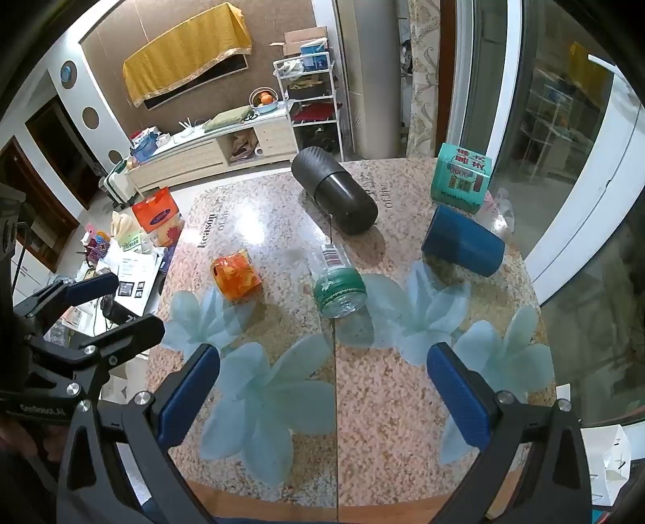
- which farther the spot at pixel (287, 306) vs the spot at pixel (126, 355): the spot at pixel (287, 306)
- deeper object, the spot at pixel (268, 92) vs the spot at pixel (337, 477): the spot at pixel (268, 92)
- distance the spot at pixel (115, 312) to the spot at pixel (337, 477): 28.3 inches
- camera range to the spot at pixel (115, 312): 21.0 inches
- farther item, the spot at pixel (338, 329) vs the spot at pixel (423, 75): the spot at pixel (423, 75)
